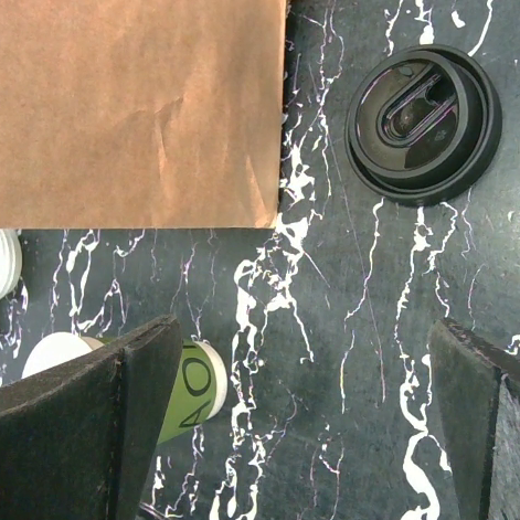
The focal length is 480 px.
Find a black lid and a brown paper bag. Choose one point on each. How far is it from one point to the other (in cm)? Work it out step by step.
Black lid: pixel (424, 113), depth ≈ 25.9 cm
Brown paper bag: pixel (80, 113), depth ≈ 20.8 cm
Difference in the image plane ≈ 16.2 cm
Depth difference = 25.9 - 20.8 = 5.1 cm
Total distance = √(difference in the image plane² + depth difference²) = √(16.2² + 5.1²) = 17.0 cm
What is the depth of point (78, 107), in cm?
20.7
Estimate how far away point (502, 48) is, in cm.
26.6
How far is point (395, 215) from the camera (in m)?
0.295
